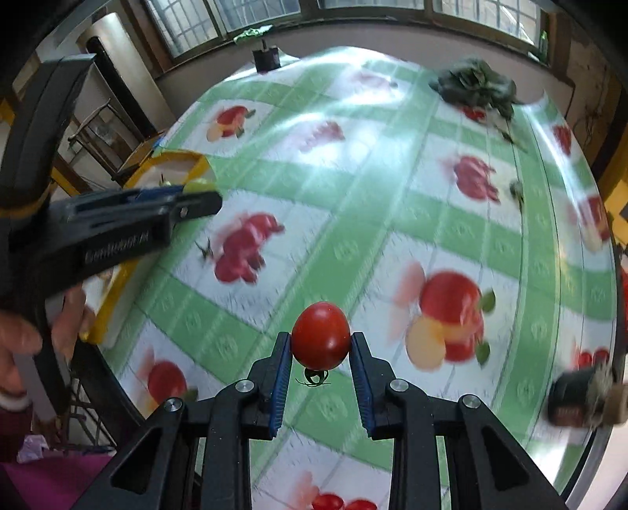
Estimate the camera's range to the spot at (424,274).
The distance from the camera to the spot at (424,274) is 19.5 cm.
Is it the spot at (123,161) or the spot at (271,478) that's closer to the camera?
The spot at (123,161) and the spot at (271,478) differ in depth, and the closer of them is the spot at (271,478).
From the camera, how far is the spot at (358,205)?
The camera sees the spot at (358,205) at a depth of 23.8 cm.
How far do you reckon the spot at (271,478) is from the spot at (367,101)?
The direct distance between the spot at (271,478) and the spot at (367,101) works out to 52.3 cm.
